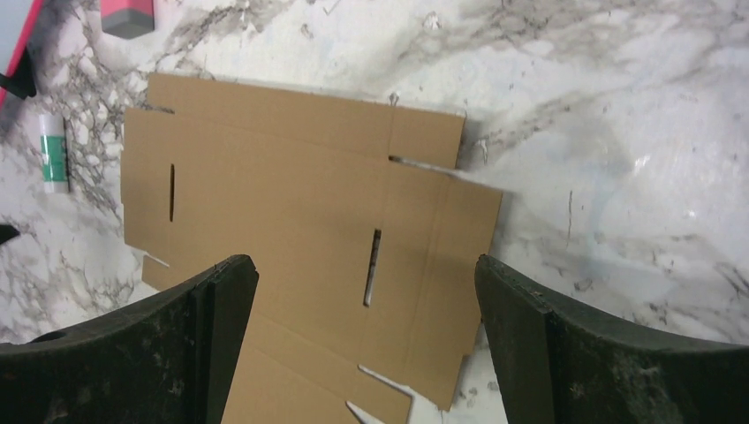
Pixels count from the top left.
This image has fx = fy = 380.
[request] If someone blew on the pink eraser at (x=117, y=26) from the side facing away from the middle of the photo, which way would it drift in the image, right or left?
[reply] right
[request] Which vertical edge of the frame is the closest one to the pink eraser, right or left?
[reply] left
